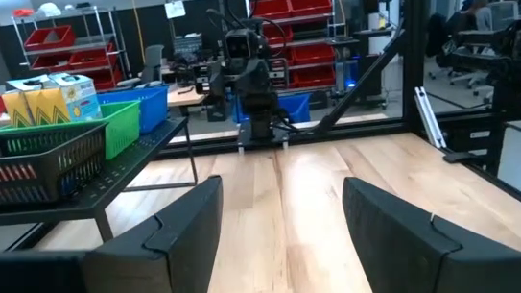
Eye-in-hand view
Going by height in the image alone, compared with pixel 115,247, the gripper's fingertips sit higher.
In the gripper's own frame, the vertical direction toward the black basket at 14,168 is down.
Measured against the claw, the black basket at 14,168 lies left.
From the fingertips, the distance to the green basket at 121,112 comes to 36.5 centimeters.
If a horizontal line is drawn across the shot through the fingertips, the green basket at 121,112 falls above it.
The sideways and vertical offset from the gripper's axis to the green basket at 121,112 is 19.3 centimeters to the left and 5.3 centimeters down.
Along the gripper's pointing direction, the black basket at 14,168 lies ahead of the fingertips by 15.4 centimeters.
